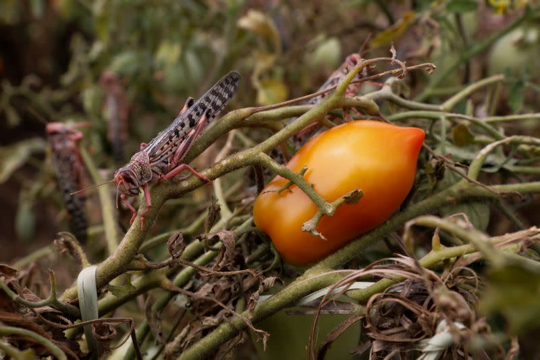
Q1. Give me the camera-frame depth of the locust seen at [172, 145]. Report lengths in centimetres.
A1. It's roughly 27.9 centimetres from the lens.

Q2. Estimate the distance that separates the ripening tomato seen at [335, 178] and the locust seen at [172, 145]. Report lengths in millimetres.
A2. It comes to 60 millimetres.

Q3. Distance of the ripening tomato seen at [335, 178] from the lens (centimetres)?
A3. Maybe 27.0 centimetres.

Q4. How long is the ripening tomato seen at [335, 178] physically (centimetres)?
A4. It measures roughly 6.5 centimetres.

